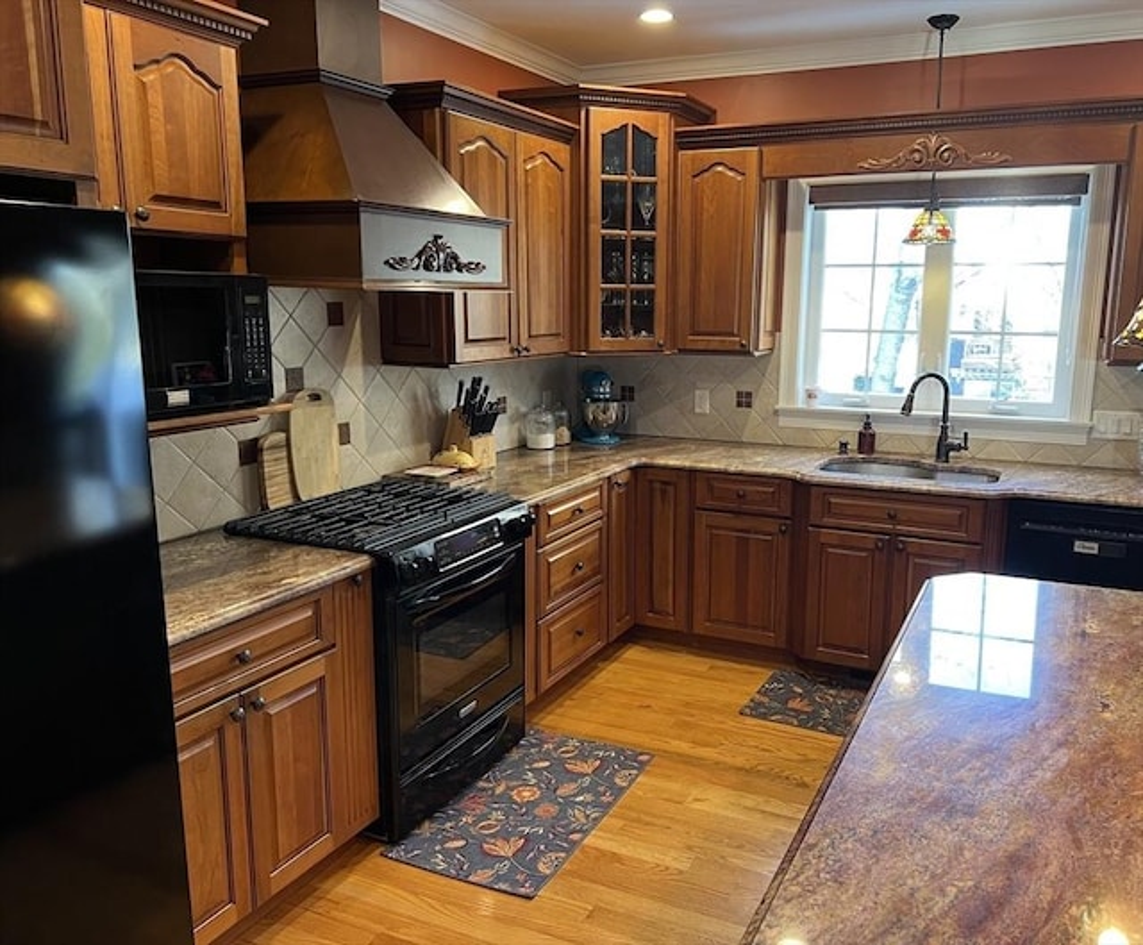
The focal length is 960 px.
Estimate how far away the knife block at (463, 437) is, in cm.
384.4
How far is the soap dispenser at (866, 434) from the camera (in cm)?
428.1
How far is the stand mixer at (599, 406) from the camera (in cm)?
460.2
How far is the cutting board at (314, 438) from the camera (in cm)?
319.5
